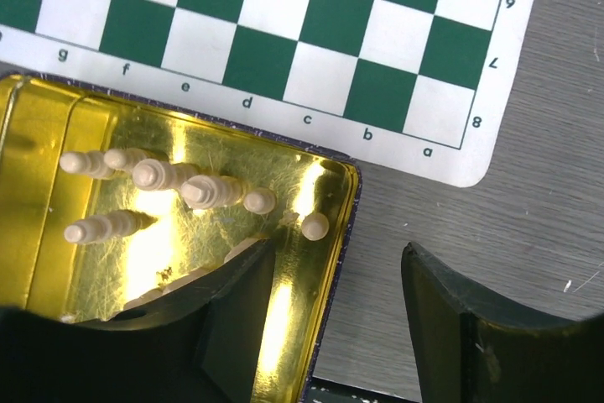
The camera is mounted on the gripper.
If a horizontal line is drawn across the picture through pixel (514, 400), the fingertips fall above it.
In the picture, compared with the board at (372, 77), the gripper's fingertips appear lower.
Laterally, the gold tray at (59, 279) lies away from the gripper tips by 6.6 inches to the left.
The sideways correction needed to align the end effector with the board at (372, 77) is 0.8 inches to the right.
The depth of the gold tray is 8.5 inches.
